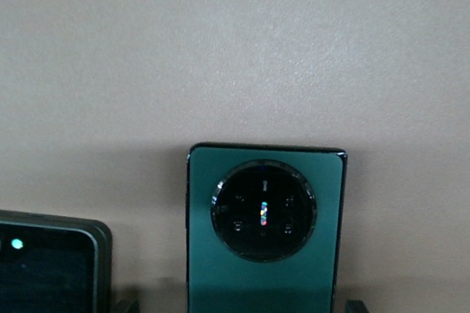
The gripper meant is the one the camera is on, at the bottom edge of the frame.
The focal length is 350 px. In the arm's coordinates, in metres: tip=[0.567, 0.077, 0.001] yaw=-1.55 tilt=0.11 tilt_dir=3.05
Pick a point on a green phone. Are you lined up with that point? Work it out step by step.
Green phone: at (265, 263)
Going straight down, the gripper lands at: (242, 308)
Gap right in the picture ≈ 0.012 m
Gap up in the picture ≈ 0.025 m
Picture right, in the arm's axes = (cos(yaw), sin(yaw)) = (cos(-1.55), sin(-1.55)) = (0.021, -1.000)
Picture up, in the arm's axes = (-sin(yaw), cos(yaw)) = (1.000, 0.021)
Move = gap right × picture right + gap up × picture up = 0.012 × (0.021, -1.000) + 0.025 × (1.000, 0.021) = (0.025, -0.011) m
Target = tip + move = (0.567, 0.077) + (0.025, -0.011) = (0.592, 0.066) m
Distance to move = √(0.025² + (-0.011)²) = 0.027 m
Lined up (within 0.02 m)? 0.027 ≥ 0.02, so no
